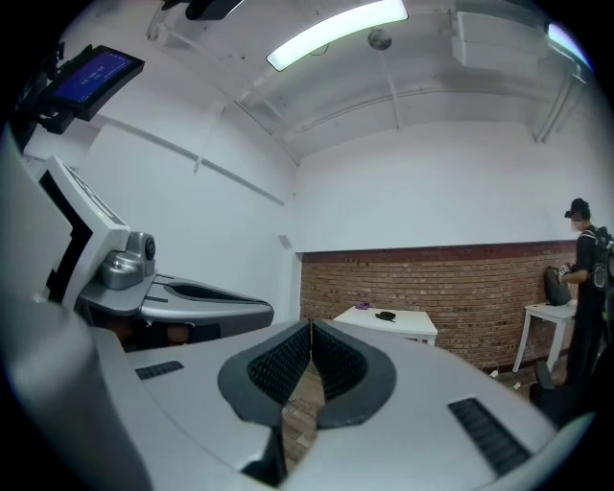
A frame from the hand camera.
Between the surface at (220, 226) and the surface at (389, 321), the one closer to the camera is the surface at (389, 321).
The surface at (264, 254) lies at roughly 184 cm from the camera.
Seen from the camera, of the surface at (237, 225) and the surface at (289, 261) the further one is the surface at (289, 261).
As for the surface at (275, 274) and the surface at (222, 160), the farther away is the surface at (275, 274).
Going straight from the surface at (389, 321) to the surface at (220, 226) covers 184 cm.
